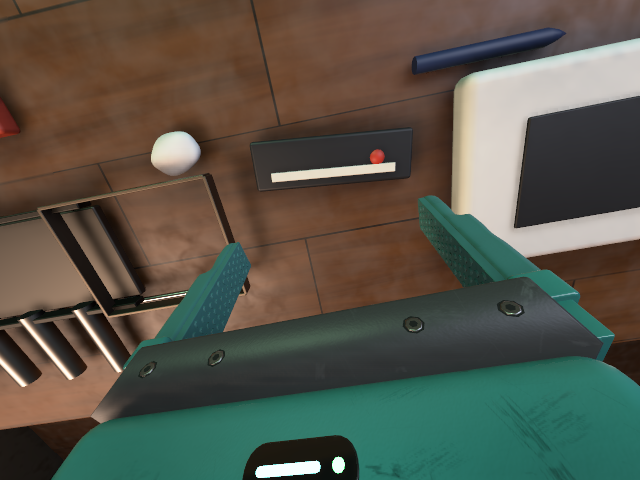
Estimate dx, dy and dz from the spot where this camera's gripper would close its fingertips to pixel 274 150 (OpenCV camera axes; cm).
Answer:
(-5.5, -9.5, 11.5)

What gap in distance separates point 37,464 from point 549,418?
9.625 ft

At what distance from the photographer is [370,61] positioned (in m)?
0.254

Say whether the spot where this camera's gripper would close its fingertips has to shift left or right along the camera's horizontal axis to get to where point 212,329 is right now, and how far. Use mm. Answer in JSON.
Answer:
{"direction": "left", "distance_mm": 53}

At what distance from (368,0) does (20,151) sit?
16.48 inches

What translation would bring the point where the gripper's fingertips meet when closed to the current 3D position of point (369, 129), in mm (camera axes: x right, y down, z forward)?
(52, -123, 127)

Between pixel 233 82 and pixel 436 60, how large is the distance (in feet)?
0.686

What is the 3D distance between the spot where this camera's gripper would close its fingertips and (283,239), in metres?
0.186

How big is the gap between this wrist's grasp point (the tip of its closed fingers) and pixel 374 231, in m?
0.188

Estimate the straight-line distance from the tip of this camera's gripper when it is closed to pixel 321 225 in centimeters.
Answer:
17.1

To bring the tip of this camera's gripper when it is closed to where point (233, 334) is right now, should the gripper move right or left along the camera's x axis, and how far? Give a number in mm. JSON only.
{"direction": "left", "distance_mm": 29}

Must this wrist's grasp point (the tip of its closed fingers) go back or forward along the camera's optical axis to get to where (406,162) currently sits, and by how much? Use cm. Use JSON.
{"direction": "forward", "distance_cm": 12.2}

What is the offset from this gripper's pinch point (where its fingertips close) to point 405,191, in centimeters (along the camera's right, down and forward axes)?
(10.3, -5.8, 15.4)

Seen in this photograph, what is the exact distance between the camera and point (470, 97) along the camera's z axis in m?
0.240

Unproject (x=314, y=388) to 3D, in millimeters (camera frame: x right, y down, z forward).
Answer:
(-1, 31, 51)

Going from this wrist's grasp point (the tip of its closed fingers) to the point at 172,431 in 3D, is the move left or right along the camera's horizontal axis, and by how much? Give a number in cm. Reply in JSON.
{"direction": "left", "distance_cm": 3.5}

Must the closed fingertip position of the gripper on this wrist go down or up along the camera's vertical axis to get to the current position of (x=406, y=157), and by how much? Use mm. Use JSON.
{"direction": "up", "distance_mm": 89}

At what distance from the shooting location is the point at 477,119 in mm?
245

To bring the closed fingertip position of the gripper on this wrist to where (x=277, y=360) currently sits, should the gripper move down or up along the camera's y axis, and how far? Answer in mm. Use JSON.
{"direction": "down", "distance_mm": 32}

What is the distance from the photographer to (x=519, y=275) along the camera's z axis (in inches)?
2.89
